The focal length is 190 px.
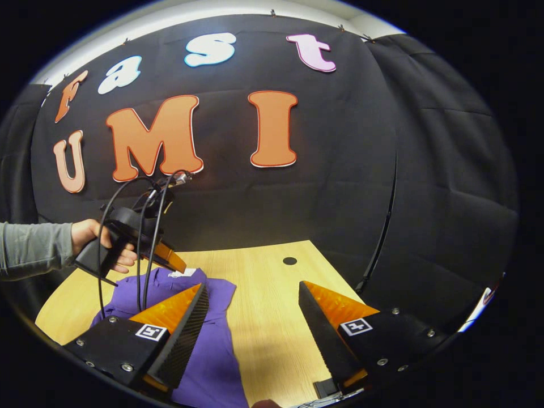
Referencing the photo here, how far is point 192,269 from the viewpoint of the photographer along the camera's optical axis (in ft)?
1.805

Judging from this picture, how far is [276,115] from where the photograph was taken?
0.514m

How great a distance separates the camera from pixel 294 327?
33.4 centimetres

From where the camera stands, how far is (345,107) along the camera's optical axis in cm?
54.7

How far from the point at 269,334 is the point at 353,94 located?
89.4 cm

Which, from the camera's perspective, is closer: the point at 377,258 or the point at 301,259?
the point at 301,259

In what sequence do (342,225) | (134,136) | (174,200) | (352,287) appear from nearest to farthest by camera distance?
(134,136) → (174,200) → (342,225) → (352,287)

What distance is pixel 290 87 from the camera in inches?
19.00

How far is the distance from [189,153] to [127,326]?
1.799 feet

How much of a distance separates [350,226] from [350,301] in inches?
29.13

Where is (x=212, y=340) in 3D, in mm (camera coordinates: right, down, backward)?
(-116, 342, -276)

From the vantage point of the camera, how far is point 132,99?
369 mm

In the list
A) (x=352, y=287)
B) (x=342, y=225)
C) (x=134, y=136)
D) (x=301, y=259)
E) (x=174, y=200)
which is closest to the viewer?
(x=134, y=136)

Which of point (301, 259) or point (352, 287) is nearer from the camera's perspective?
point (301, 259)

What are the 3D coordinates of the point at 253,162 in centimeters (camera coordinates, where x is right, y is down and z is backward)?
(-5.9, -15.1, -57.3)

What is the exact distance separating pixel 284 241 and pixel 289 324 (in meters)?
0.455

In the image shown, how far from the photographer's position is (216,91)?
0.439 meters

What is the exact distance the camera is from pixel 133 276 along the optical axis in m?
0.454

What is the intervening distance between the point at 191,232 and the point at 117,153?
442mm

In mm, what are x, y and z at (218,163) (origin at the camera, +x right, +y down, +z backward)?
(-166, -147, -546)

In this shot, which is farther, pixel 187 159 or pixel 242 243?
pixel 242 243

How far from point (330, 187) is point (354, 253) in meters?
0.430

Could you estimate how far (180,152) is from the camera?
1.616ft
